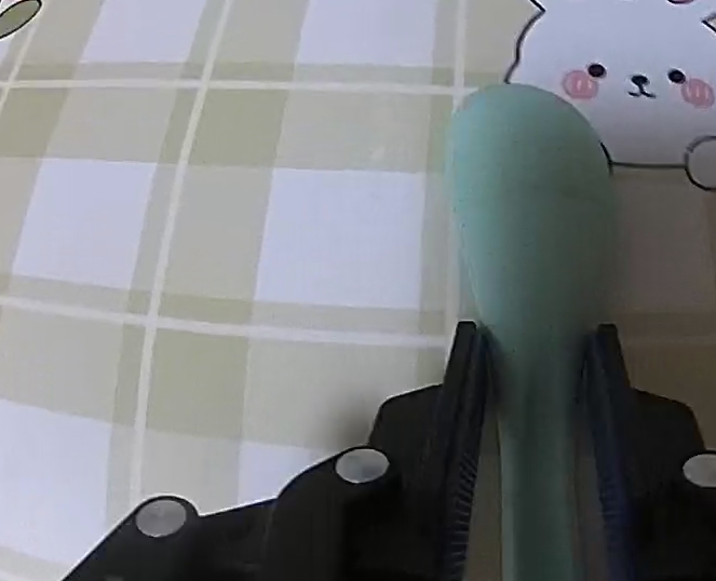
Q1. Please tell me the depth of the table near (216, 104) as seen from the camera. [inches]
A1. 6.4

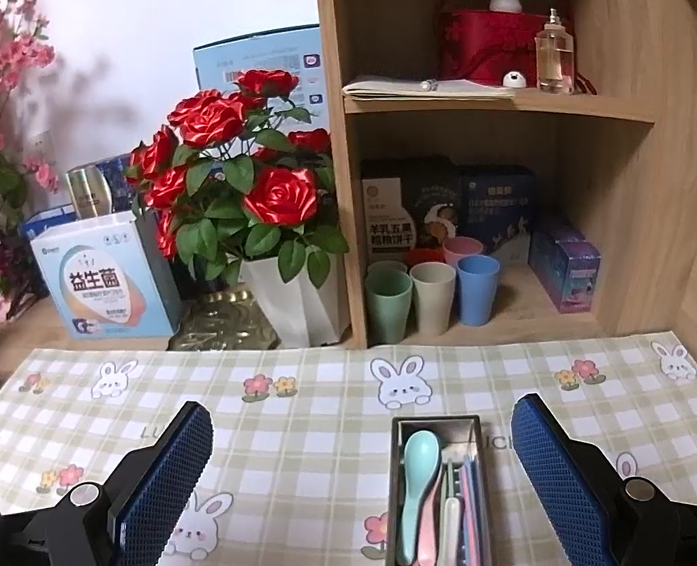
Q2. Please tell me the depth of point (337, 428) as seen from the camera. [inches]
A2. 19.4

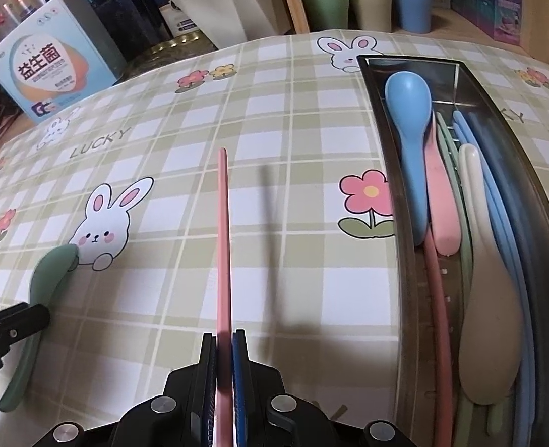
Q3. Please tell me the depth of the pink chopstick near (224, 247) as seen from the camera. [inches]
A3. 5.8

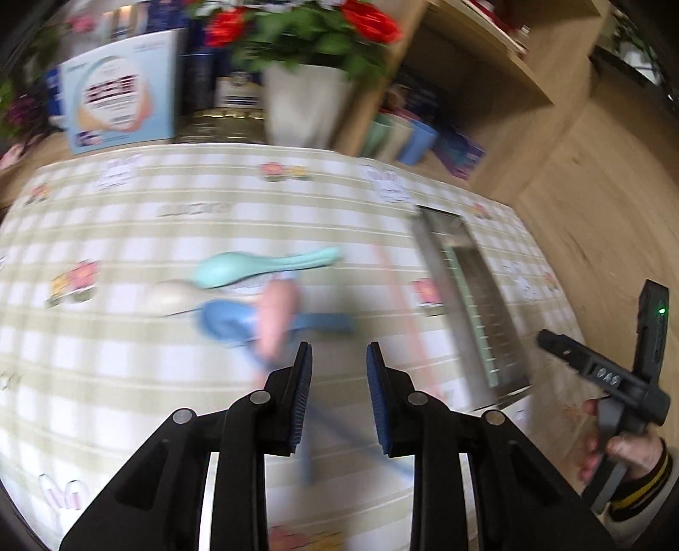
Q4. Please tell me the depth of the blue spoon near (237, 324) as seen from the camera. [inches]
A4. 8.1

